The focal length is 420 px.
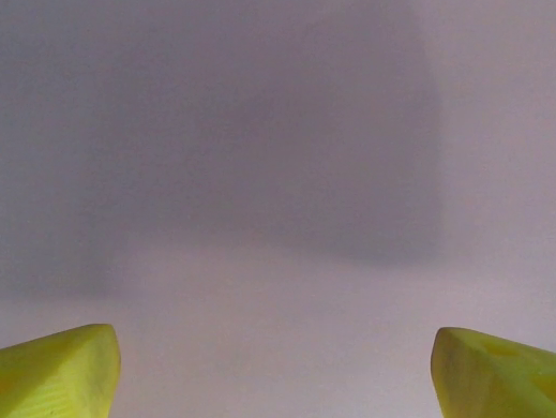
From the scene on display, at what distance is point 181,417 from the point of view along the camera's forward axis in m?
0.12

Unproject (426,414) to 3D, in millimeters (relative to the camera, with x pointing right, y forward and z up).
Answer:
(44, 125, -60)

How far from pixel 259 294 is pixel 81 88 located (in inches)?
2.66

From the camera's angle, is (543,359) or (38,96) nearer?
(543,359)

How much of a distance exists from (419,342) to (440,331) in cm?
2.9

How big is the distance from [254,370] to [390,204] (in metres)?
0.06

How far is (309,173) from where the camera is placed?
10.5 centimetres

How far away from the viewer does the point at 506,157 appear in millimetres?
108

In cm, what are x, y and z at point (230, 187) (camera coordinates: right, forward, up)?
(-1.2, 10.4, 0.6)

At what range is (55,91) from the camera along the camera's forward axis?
9.6 cm

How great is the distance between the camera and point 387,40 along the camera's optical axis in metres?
0.10

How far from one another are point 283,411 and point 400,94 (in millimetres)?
93

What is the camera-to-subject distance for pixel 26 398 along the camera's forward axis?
0.204ft

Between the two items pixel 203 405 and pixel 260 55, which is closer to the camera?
pixel 260 55

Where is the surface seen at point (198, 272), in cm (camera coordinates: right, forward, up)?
(-2.1, 10.9, -1.7)

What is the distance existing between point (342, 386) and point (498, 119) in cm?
8.4

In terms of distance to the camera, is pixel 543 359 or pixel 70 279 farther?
pixel 70 279

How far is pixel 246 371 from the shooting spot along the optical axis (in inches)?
4.61

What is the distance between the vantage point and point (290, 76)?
0.325 feet

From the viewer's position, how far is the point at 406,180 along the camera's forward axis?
0.11 metres

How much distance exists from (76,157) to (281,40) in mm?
57

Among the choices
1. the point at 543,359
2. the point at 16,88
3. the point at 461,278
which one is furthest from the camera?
the point at 461,278

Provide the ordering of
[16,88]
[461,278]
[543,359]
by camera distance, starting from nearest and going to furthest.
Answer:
[543,359], [16,88], [461,278]
